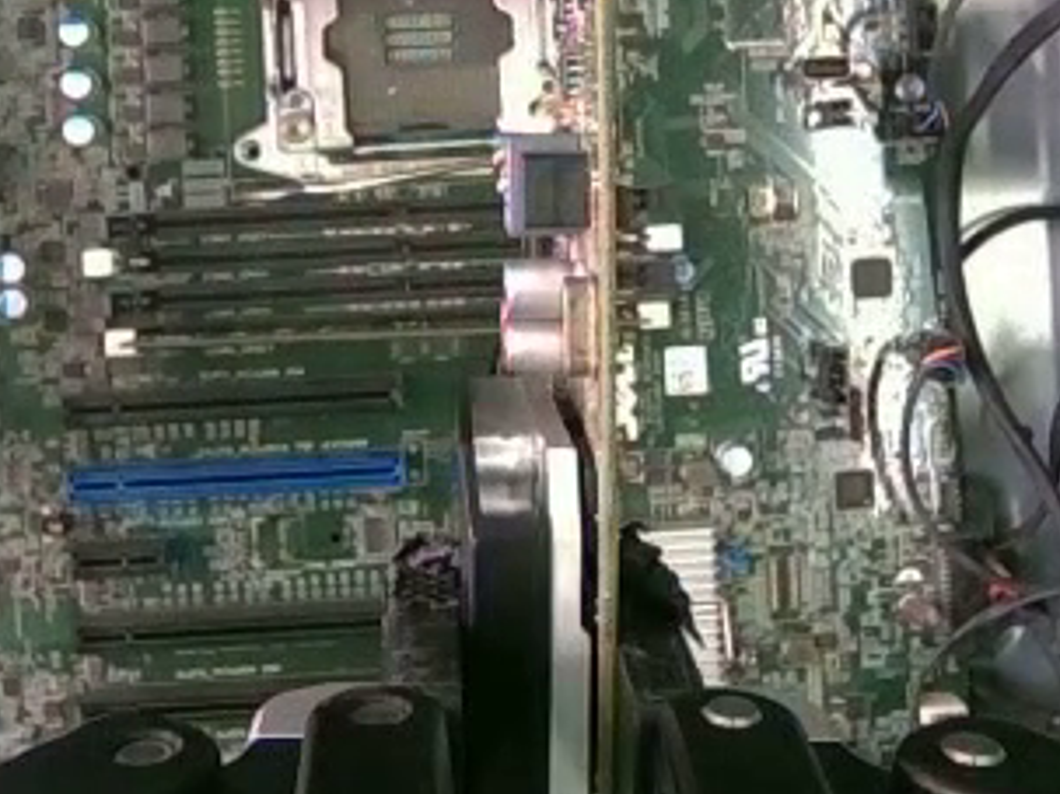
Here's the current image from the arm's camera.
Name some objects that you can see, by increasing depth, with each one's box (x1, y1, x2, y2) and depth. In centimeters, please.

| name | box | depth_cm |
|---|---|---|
| black memory slot | [63, 374, 402, 427] | 37.8 |
| blue expansion slot | [66, 448, 406, 507] | 38.0 |
| black memory slot | [77, 598, 385, 651] | 38.2 |

